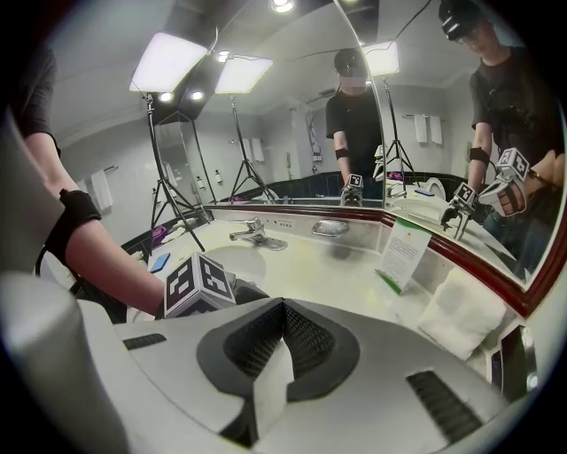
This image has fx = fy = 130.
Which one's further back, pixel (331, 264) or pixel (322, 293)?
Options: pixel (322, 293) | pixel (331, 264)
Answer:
pixel (331, 264)
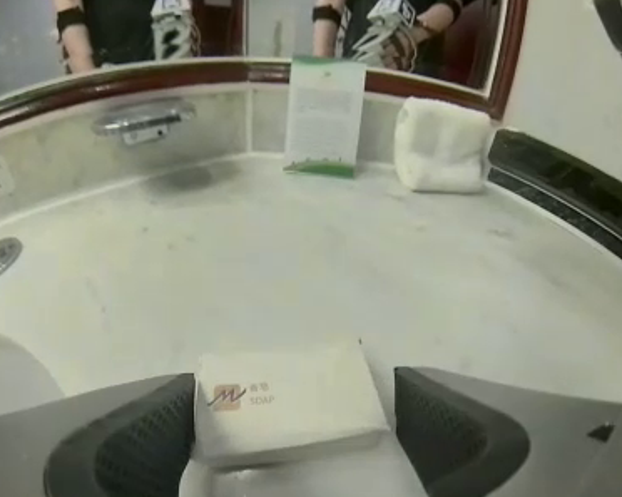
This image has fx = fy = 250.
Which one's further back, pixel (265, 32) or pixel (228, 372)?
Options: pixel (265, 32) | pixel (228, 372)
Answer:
pixel (265, 32)
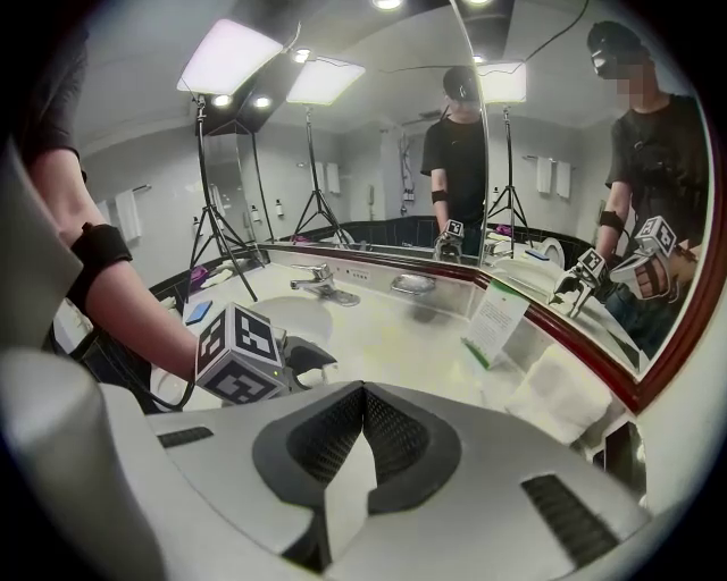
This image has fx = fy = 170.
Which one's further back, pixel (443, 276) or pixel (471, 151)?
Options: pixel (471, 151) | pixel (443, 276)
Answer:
pixel (471, 151)
